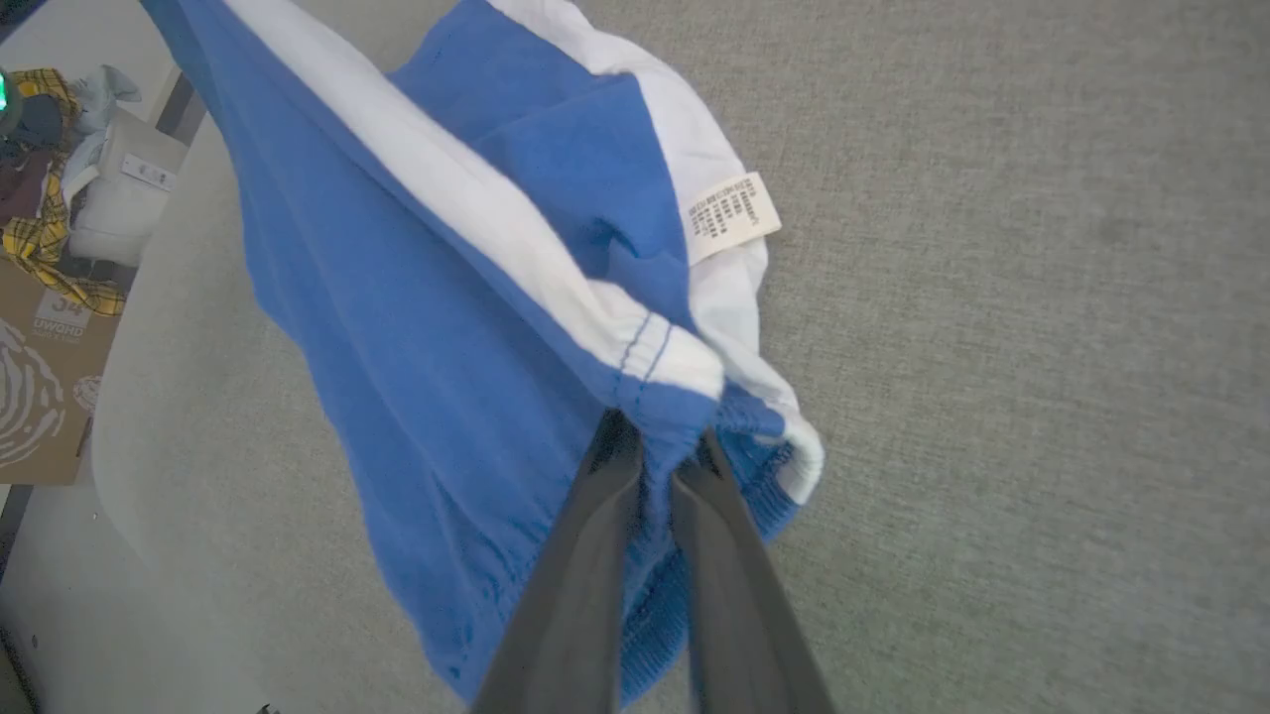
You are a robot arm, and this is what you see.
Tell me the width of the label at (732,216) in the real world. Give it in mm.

27 millimetres

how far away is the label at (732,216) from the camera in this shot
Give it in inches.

5.7 inches

